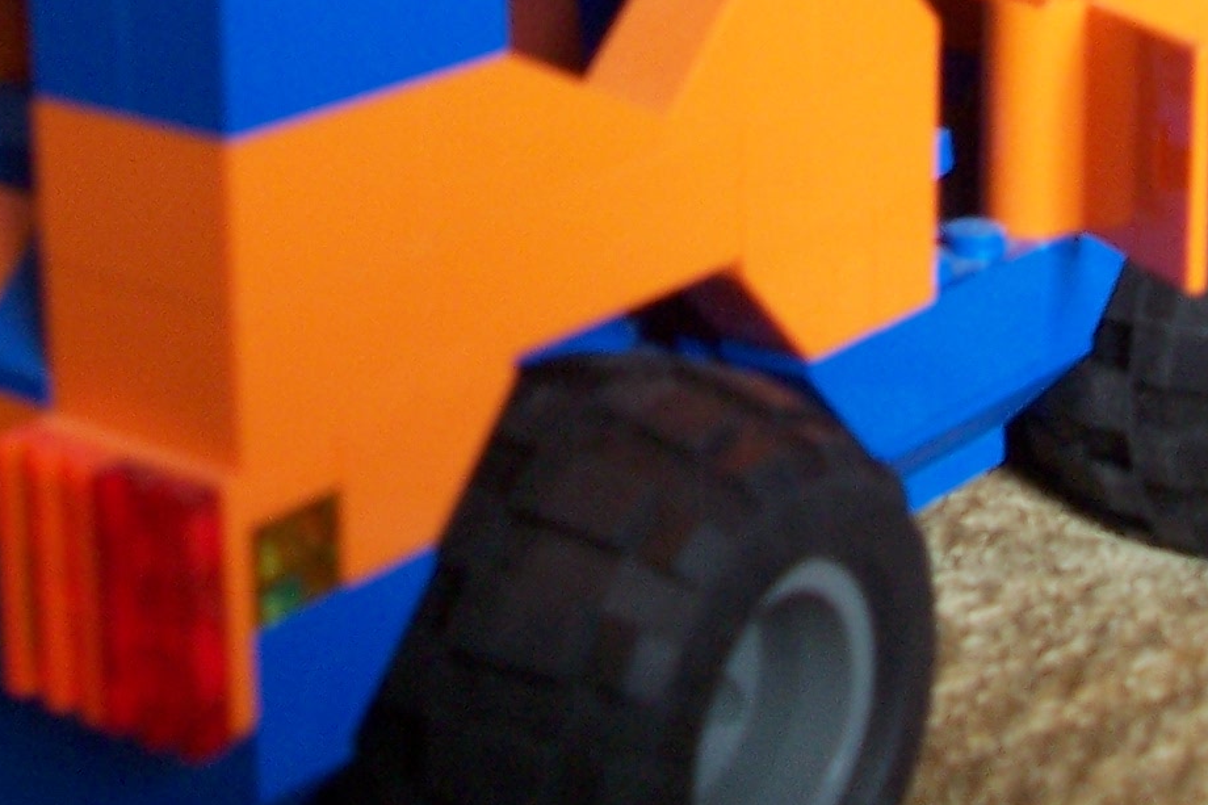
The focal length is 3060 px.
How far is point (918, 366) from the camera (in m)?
0.229
